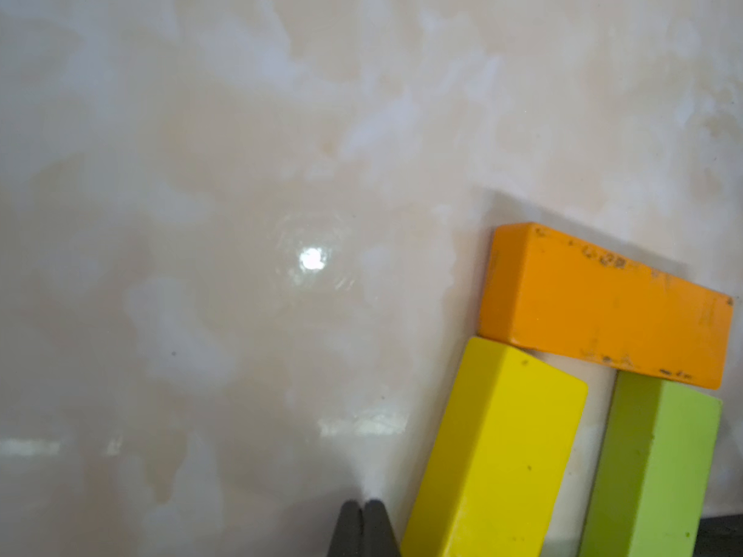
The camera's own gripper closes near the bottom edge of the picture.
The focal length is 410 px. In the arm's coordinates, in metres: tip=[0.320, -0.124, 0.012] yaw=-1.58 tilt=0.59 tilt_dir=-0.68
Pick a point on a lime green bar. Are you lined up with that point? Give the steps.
Lime green bar: at (640, 533)
Where the gripper would land: (361, 519)
Offset right in the picture ≈ 0.079 m
Offset up in the picture ≈ -0.013 m
Picture right, in the arm's axes = (cos(yaw), sin(yaw)) = (cos(-1.58), sin(-1.58)) = (-0.009, -1.000)
Picture up, in the arm's axes = (-sin(yaw), cos(yaw)) = (1.000, -0.009)
Move = offset right × picture right + offset up × picture up = 0.079 × (-0.009, -1.000) + (-0.013) × (1.000, -0.009) = (-0.014, -0.079) m
Target = tip + move = (0.320, -0.124) + (-0.014, -0.079) = (0.306, -0.203) m
Length of the move = √((-0.014)² + (-0.079)²) = 0.080 m
Lined up (within 0.02 m)? 0.080 ≥ 0.02, so no
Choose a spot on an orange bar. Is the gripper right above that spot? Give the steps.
Orange bar: at (579, 302)
Where the gripper would land: (361, 519)
Offset right in the picture ≈ 0.054 m
Offset up in the picture ≈ 0.048 m
Picture right, in the arm's axes = (cos(yaw), sin(yaw)) = (cos(-1.58), sin(-1.58)) = (-0.009, -1.000)
Picture up, in the arm's axes = (-sin(yaw), cos(yaw)) = (1.000, -0.009)
Move = offset right × picture right + offset up × picture up = 0.054 × (-0.009, -1.000) + 0.048 × (1.000, -0.009) = (0.048, -0.054) m
Target = tip + move = (0.320, -0.124) + (0.048, -0.054) = (0.368, -0.178) m
Length of the move = √(0.048² + (-0.054)²) = 0.072 m
Lined up (within 0.02 m)? 0.072 ≥ 0.02, so no
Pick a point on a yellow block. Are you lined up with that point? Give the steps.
Yellow block: at (477, 525)
Where the gripper would land: (361, 519)
Offset right in the picture ≈ 0.023 m
Offset up in the picture ≈ 0.001 m
Picture right, in the arm's axes = (cos(yaw), sin(yaw)) = (cos(-1.58), sin(-1.58)) = (-0.009, -1.000)
Picture up, in the arm's axes = (-sin(yaw), cos(yaw)) = (1.000, -0.009)
Move = offset right × picture right + offset up × picture up = 0.023 × (-0.009, -1.000) + 0.001 × (1.000, -0.009) = (0.001, -0.023) m
Target = tip + move = (0.320, -0.124) + (0.001, -0.023) = (0.321, -0.147) m
Length of the move = √(0.001² + (-0.023)²) = 0.023 m
Lined up (within 0.02 m)? 0.023 ≥ 0.02, so no
